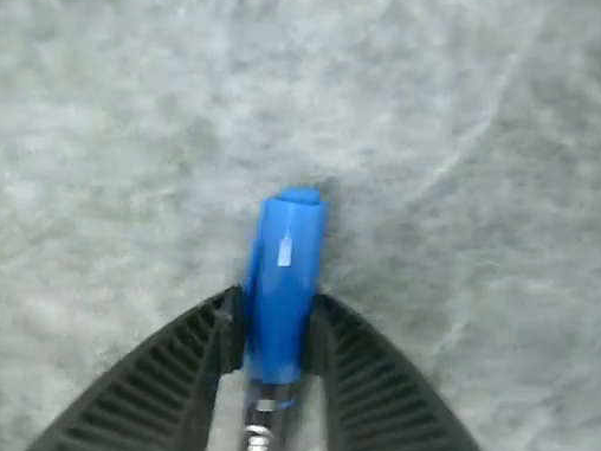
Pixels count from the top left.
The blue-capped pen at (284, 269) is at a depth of 118 mm.
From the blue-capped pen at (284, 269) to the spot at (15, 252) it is 63 mm.
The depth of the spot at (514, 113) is 113 mm.
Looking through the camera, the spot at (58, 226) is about 122 mm away.
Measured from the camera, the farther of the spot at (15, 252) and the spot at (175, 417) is the spot at (15, 252).
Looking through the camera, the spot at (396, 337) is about 123 mm away.
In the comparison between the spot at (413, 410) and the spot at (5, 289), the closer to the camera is the spot at (413, 410).
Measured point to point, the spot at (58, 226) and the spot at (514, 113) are 103 mm apart.
